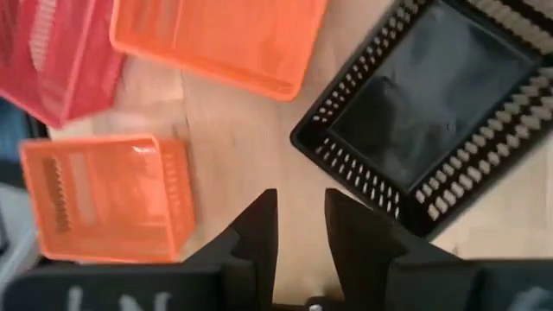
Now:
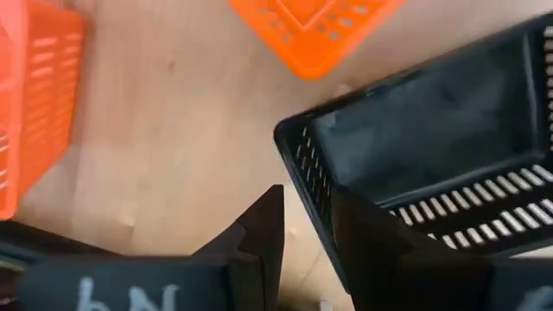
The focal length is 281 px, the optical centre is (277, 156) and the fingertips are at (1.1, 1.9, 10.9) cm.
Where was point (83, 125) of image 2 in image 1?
[201, 210]
